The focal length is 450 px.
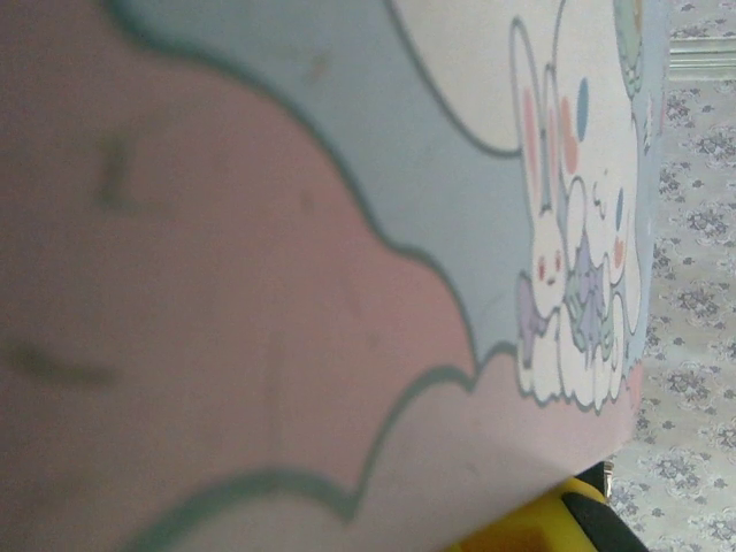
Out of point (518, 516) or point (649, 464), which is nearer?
point (518, 516)

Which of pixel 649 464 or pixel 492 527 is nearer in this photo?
pixel 492 527

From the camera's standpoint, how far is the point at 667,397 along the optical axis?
614mm

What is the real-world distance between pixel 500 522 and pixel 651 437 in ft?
2.26

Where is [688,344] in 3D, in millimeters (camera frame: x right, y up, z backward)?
(436, -94, -618)

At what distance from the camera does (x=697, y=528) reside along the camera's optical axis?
1.899ft

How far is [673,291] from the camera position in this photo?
63.5cm

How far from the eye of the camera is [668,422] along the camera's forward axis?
1.997ft

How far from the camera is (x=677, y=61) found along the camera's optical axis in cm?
66.8

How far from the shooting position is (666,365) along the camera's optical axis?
0.62 metres

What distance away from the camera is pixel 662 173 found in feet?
2.19

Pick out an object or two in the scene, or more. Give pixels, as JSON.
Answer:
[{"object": "tin", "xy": [346, 230]}]

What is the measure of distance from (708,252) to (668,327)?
12.0 cm

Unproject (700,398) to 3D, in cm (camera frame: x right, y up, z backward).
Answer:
(44.2, -16.4, -60.2)

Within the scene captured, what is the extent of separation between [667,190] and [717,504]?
43.0cm

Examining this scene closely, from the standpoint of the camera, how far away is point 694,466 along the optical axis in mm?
591

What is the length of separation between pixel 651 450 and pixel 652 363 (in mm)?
117
